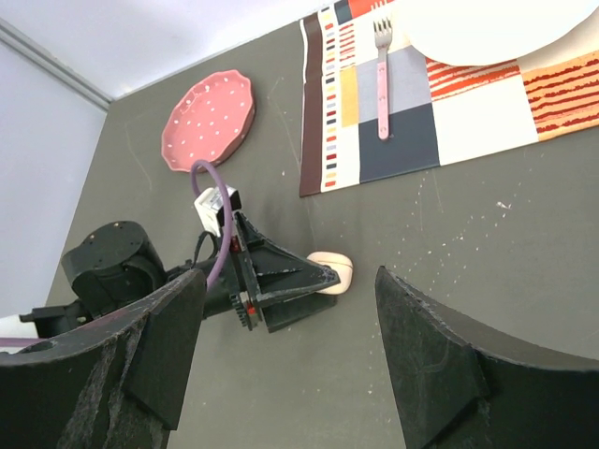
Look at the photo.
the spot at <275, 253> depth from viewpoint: 0.355 m.
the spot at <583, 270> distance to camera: 0.301 m.
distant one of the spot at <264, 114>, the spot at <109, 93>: The spot at <109, 93>.
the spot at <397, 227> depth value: 0.396 m.
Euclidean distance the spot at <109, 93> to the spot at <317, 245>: 0.733 m.
